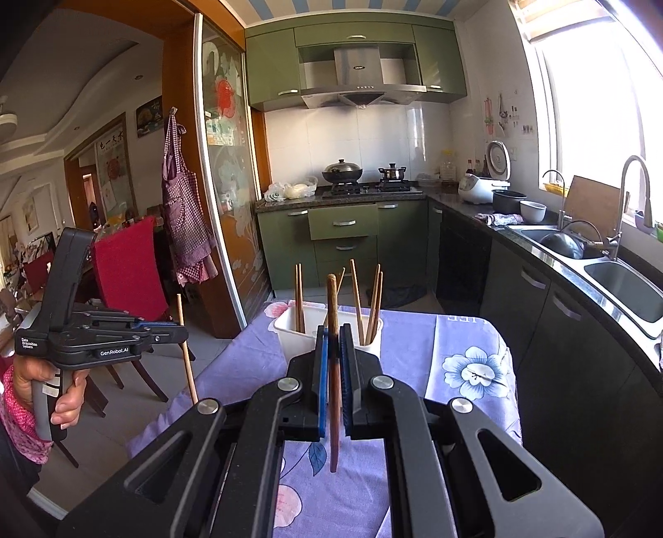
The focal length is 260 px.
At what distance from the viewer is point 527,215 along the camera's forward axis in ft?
3.043

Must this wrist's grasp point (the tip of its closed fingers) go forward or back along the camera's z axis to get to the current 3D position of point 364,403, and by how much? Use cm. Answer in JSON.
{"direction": "back", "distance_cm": 5.7}

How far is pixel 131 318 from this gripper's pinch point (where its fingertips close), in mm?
216

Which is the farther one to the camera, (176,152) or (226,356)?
(176,152)

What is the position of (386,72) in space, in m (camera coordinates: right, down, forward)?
(0.515, -1.823, 1.736)

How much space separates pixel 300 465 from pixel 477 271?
113.2cm

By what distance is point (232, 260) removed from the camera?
57.01 inches

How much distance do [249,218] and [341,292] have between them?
94.9 cm

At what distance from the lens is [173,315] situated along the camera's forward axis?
207.0 centimetres

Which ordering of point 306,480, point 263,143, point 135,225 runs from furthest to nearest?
point 263,143, point 135,225, point 306,480

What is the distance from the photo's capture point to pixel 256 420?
0.060m

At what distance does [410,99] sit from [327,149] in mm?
873

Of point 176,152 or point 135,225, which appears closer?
point 135,225

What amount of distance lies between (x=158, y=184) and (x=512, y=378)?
126.20 inches

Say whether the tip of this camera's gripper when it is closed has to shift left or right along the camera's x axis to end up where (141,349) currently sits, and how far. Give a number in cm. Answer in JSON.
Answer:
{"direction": "left", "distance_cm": 15.3}

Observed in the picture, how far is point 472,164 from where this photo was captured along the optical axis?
1.653 m

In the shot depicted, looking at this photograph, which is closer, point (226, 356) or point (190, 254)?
point (226, 356)

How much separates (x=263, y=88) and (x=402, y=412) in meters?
2.163

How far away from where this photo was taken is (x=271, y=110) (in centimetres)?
190.9

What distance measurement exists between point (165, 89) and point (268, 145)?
3.950ft

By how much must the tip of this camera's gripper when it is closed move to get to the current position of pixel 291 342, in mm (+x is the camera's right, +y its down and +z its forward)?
(-53, 58, 212)

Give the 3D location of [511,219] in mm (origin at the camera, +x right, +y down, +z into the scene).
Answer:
(826, -243, 923)

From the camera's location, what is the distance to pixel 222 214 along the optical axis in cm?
136.6

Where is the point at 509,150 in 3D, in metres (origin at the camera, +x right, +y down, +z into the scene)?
(1.224, -0.841, 1.264)

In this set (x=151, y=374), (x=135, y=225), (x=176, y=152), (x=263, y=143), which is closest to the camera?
(x=135, y=225)

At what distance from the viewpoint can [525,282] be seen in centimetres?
69.4

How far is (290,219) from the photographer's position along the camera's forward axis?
1.822 meters
